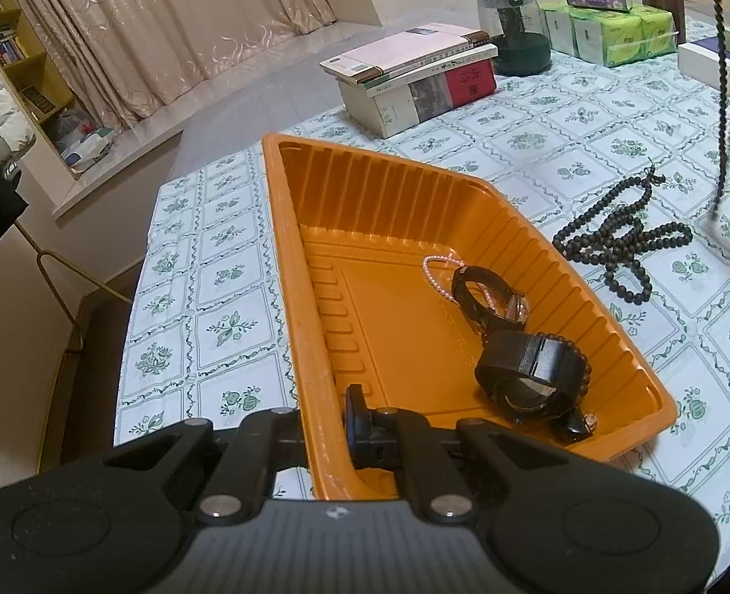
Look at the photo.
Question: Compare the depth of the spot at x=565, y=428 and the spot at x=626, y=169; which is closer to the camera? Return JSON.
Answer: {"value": "spot at x=565, y=428"}

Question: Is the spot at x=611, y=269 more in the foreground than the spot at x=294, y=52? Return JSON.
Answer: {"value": true}

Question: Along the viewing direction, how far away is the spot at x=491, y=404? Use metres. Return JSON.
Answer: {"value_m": 0.224}

